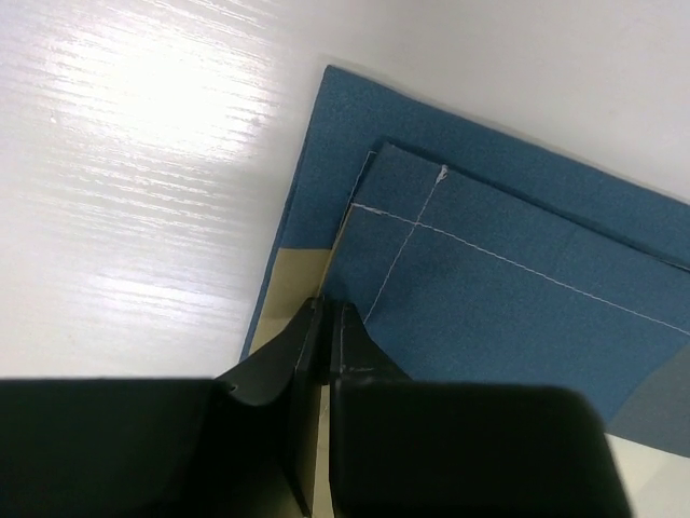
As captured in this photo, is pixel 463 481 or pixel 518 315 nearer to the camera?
pixel 463 481

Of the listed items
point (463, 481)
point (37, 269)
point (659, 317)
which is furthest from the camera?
point (659, 317)

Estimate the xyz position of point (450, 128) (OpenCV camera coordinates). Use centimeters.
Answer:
(3.1, -4.0, 12.6)

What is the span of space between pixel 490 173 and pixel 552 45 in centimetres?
3.9

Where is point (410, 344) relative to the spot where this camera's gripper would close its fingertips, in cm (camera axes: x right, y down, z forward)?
(3.0, 1.4, 0.9)

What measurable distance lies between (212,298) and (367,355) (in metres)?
0.075

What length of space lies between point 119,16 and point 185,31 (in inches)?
0.68

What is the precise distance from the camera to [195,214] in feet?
0.441

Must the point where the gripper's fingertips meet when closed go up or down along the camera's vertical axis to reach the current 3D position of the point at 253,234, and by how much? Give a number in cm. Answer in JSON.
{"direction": "up", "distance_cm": 2.6}

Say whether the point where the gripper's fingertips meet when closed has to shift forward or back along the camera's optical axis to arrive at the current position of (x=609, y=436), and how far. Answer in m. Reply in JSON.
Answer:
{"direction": "forward", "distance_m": 0.041}

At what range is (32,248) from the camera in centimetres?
13.5

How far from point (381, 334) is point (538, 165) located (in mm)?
78

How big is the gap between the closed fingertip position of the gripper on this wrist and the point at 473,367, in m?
0.064

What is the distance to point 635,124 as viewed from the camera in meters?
0.133

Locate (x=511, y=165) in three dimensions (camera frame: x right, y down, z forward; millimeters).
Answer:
(52, -30, 132)

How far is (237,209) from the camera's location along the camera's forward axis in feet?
0.443

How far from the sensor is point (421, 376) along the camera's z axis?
0.543ft

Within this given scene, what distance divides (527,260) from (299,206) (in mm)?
81

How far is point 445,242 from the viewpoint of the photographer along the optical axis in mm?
141

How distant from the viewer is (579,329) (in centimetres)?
16.1

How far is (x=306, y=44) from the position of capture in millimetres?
117

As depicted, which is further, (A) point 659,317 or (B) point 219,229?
(A) point 659,317

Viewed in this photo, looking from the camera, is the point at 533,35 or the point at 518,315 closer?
the point at 533,35

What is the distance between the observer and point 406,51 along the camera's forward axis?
0.119m

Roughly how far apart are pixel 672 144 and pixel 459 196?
72 mm

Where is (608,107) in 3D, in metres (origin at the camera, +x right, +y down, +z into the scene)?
(0.082, -0.048, 0.130)

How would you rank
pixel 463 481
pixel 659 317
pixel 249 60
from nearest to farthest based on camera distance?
1. pixel 463 481
2. pixel 249 60
3. pixel 659 317
